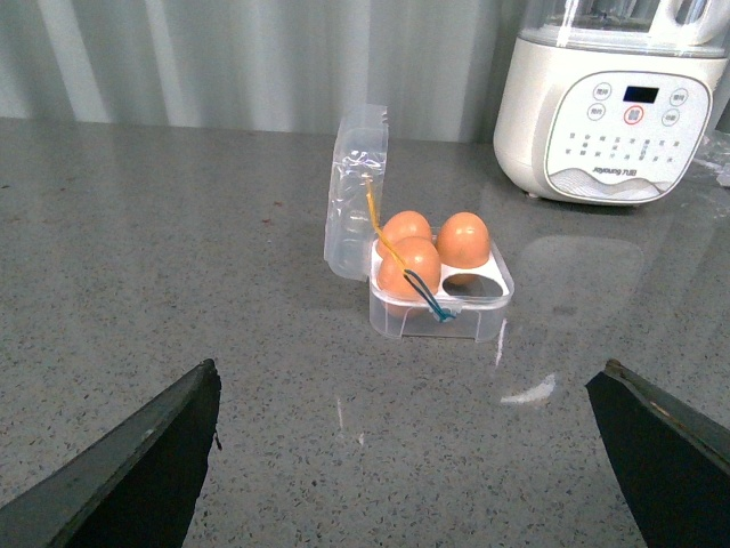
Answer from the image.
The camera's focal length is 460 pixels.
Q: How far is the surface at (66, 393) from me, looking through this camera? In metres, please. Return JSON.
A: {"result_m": 0.261}
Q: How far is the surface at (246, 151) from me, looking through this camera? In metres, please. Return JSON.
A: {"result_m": 0.659}
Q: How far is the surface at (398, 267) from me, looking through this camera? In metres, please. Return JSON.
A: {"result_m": 0.297}
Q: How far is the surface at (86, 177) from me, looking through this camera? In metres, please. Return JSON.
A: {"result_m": 0.546}
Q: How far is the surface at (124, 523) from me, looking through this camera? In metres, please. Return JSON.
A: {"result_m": 0.067}
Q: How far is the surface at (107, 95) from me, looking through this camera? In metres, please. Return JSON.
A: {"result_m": 0.732}
